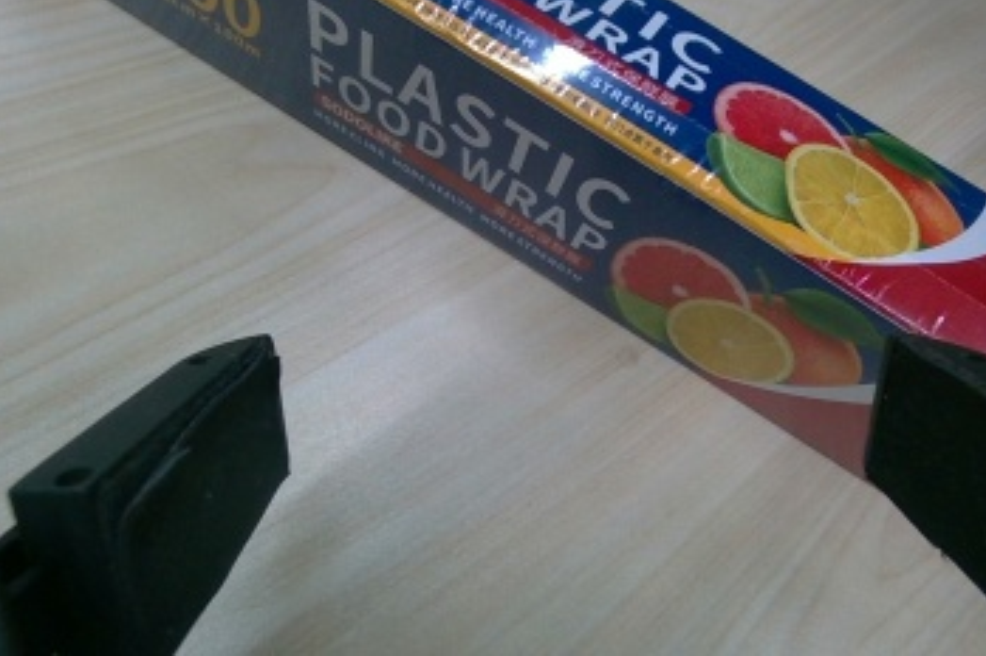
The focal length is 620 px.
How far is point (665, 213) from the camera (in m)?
0.13
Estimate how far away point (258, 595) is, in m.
0.12
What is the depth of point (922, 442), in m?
0.08
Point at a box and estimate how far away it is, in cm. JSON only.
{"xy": [716, 205], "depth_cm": 12.3}
